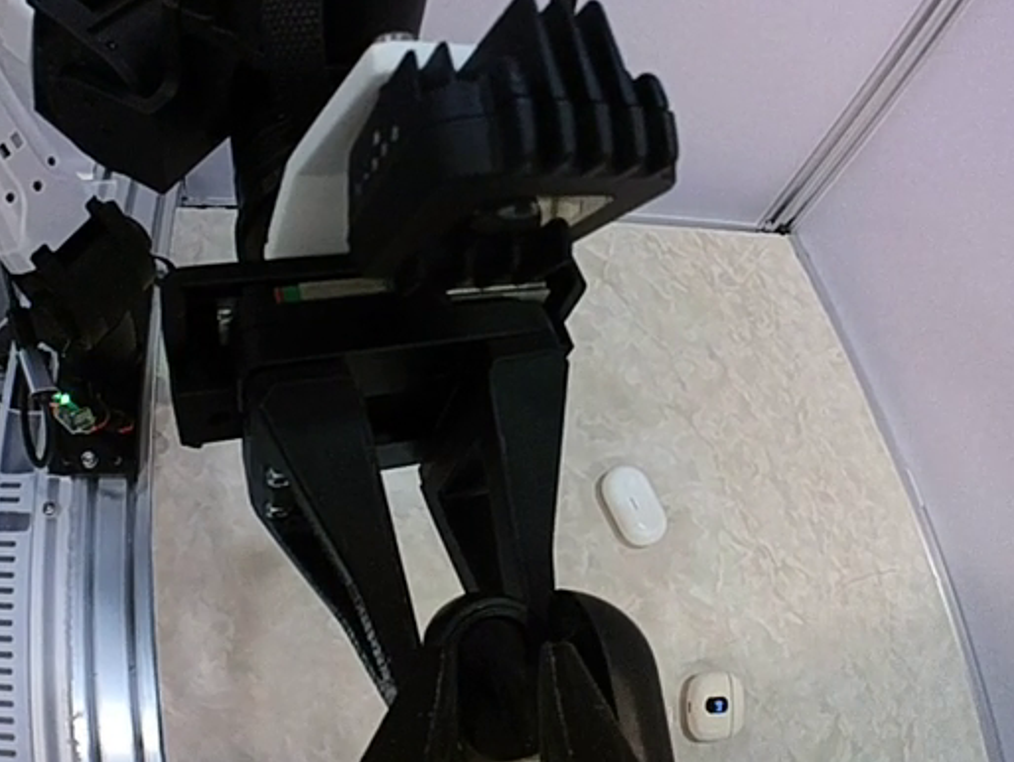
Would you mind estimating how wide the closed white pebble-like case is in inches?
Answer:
About 1.6 in.
